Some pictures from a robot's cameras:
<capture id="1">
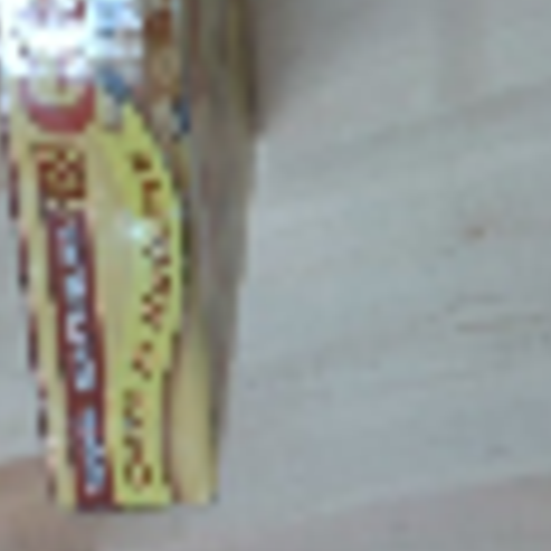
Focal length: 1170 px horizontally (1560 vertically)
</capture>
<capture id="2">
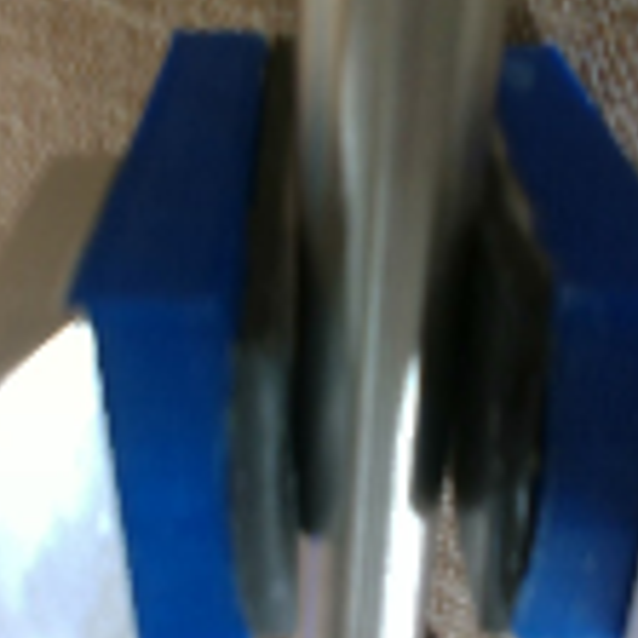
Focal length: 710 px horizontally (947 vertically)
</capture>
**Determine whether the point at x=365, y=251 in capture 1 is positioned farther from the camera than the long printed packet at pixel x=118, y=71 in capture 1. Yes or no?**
Yes.

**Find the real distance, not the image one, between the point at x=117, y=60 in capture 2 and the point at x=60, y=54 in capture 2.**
38 mm.

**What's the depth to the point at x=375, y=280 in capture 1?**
381 mm.

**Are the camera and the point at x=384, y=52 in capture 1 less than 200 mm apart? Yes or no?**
No.

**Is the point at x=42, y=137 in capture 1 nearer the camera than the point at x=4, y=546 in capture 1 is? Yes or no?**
Yes.

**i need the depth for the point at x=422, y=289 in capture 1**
381 mm.

